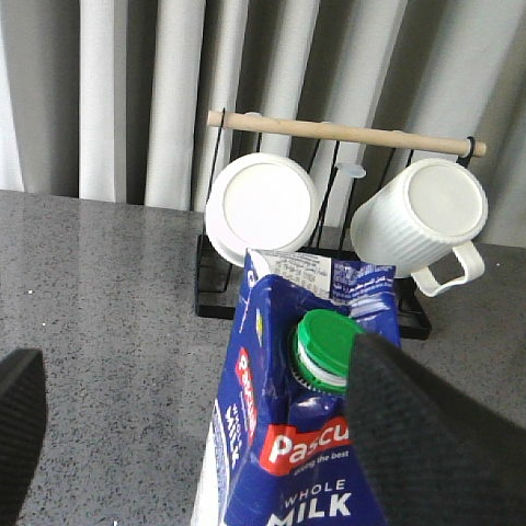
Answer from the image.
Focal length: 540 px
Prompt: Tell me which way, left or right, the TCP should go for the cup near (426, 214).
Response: From what I can see, right.

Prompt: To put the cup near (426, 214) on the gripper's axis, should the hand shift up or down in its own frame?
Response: You'd move down.

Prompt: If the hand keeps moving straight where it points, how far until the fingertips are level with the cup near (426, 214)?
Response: About 12.0 inches along the axis.

